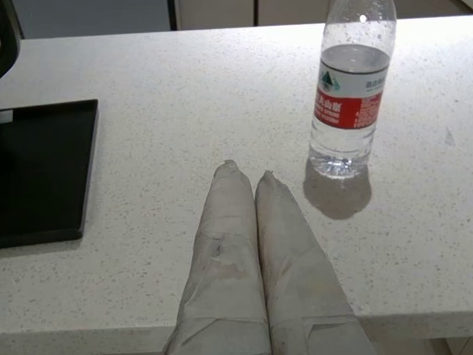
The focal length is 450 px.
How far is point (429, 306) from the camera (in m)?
0.350
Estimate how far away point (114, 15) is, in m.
1.718
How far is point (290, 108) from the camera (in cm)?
56.1
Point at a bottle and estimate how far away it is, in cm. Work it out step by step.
Location: (349, 94)
Edges: (318, 71), (385, 79)
Size in pixels = sqrt((385 - 318)**2 + (79 - 71)**2) = 67 px
Actual size ~ 5.9 cm
Depth = focal length * actual size / size in pixels = 450 * 5.9 / 67 = 39.6 cm
